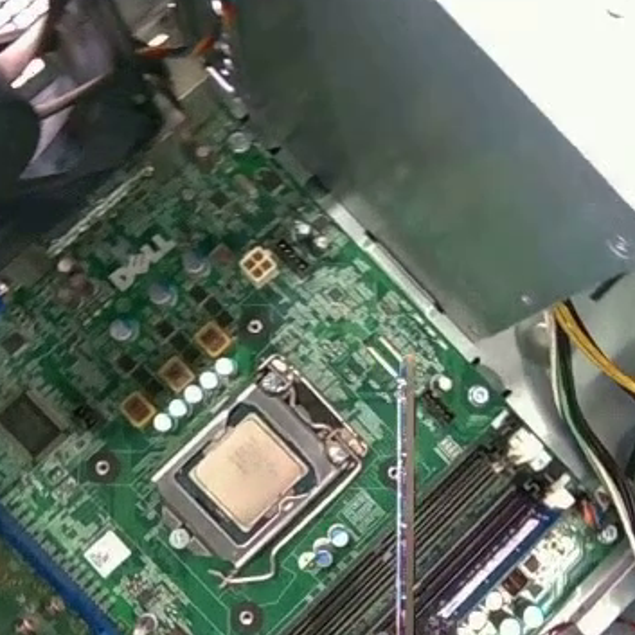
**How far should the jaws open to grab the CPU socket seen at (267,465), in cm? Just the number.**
6.6

